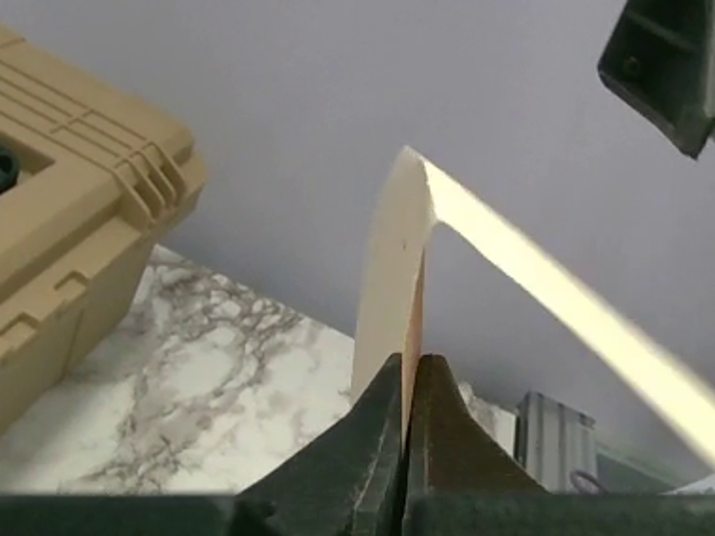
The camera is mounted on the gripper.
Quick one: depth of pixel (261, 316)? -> 0.809 metres
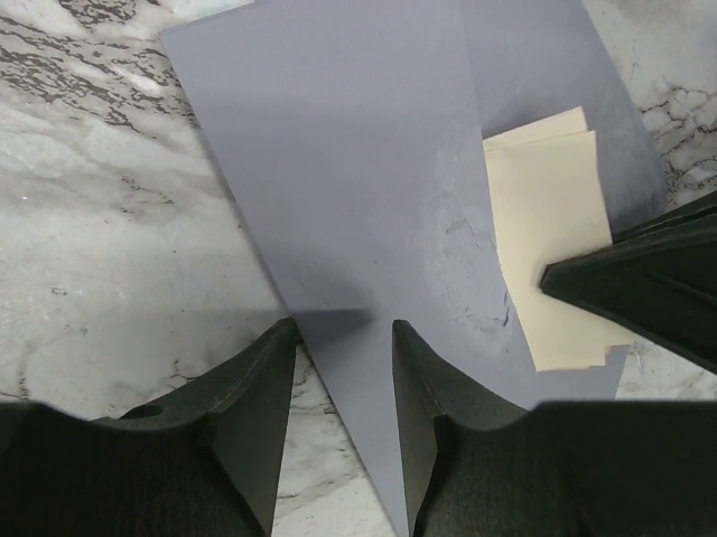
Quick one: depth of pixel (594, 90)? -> 0.175 metres
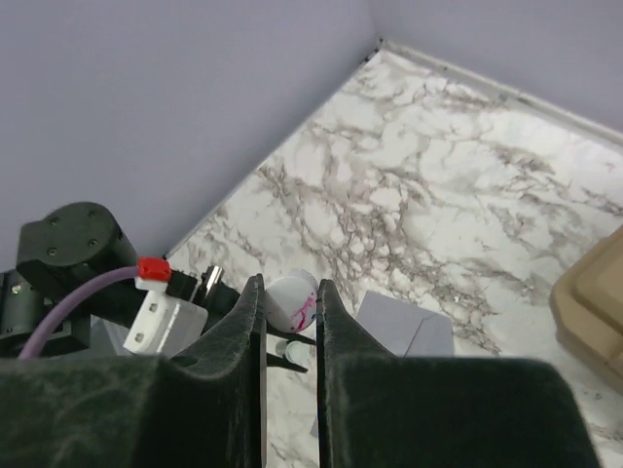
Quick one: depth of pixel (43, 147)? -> 0.572 metres
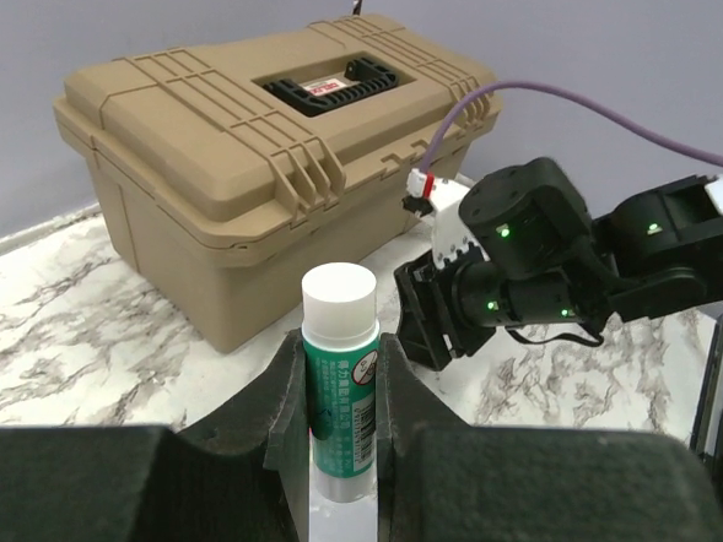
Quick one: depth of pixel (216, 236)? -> 0.342 metres
